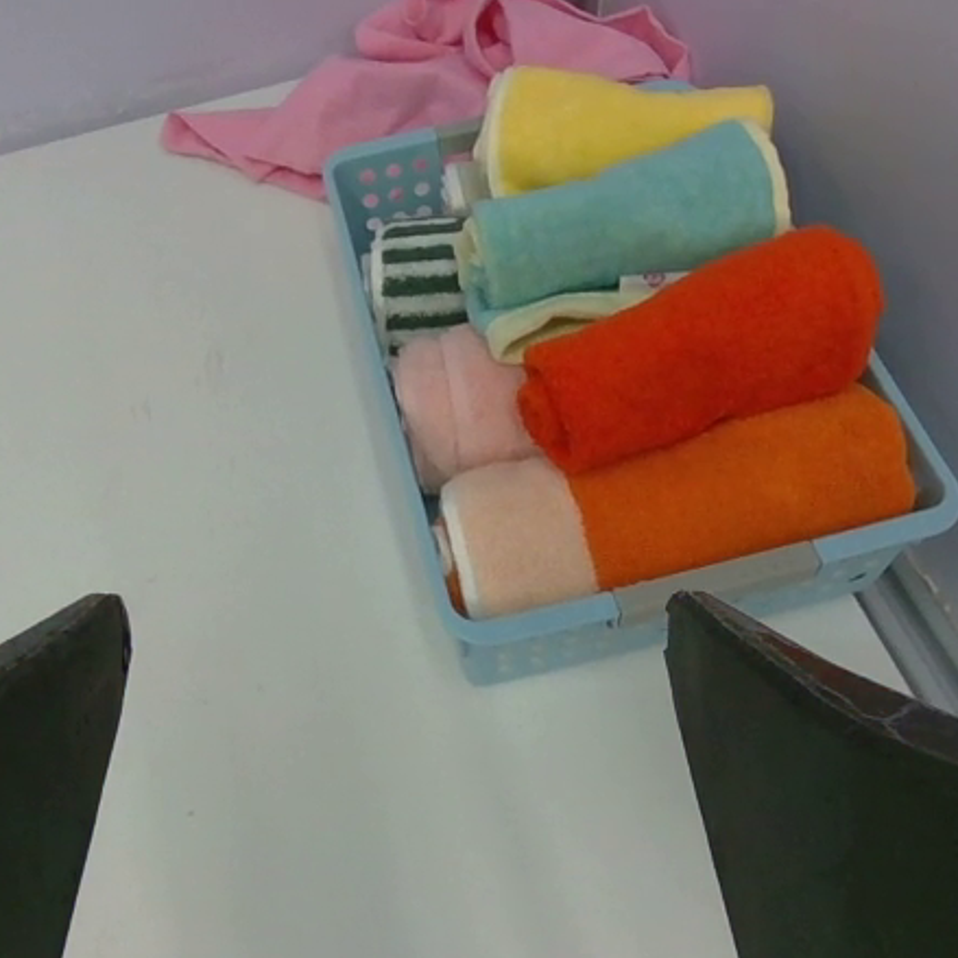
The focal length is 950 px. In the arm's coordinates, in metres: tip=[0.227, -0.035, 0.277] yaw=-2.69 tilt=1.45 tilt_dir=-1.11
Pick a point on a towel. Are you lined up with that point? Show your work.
Towel: pixel (745, 341)
Going straight down, the gripper lands at: (462, 901)
Offset right in the image ≈ 0.116 m
Offset up in the image ≈ 0.173 m
Image right, in the arm's axes = (cos(yaw), sin(yaw)) = (cos(-2.69), sin(-2.69)) = (-0.900, -0.436)
Image up, in the arm's axes = (-sin(yaw), cos(yaw)) = (0.436, -0.900)
Move = offset right × image right + offset up × image up = 0.116 × (-0.900, -0.436) + 0.173 × (0.436, -0.900) = (-0.029, -0.206) m
New position = tip + move = (0.227, -0.035) + (-0.029, -0.206) = (0.198, -0.241) m
Length of the move = √((-0.029)² + (-0.206)²) = 0.208 m
Lined up (within 0.02 m)? 0.208 ≥ 0.02, so no
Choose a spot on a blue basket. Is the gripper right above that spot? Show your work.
Blue basket: pixel (385, 173)
Going straight down, the gripper lands at: (462, 901)
Offset right in the image ≈ -0.027 m
Offset up in the image ≈ 0.353 m
Image right, in the arm's axes = (cos(yaw), sin(yaw)) = (cos(-2.69), sin(-2.69)) = (-0.900, -0.436)
Image up, in the arm's axes = (-sin(yaw), cos(yaw)) = (0.436, -0.900)
Move = offset right × image right + offset up × image up = -0.027 × (-0.900, -0.436) + 0.353 × (0.436, -0.900) = (0.178, -0.306) m
New position = tip + move = (0.227, -0.035) + (0.178, -0.306) = (0.405, -0.341) m
Length of the move = √(0.178² + (-0.306)²) = 0.354 m
Lined up (within 0.02 m)? 0.354 ≥ 0.02, so no
